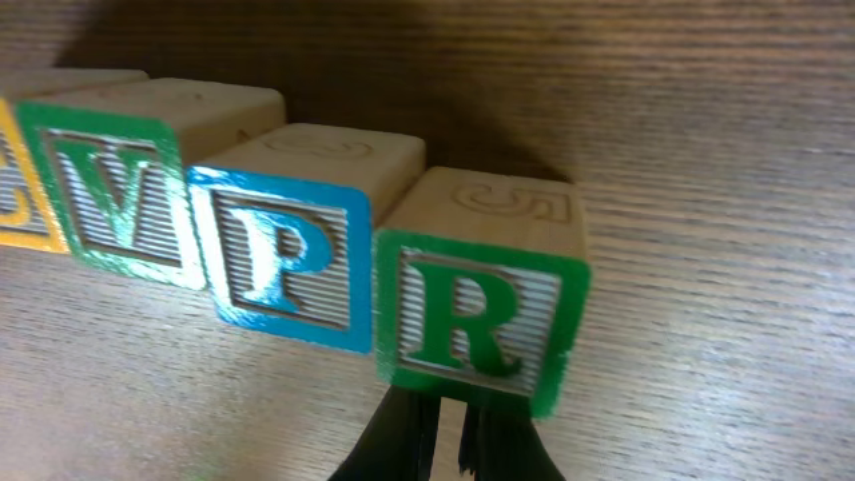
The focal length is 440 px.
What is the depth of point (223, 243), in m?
0.070
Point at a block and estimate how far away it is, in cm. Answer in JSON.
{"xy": [291, 195], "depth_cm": 6.3}
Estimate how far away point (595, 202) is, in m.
0.082
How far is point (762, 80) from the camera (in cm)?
6.7
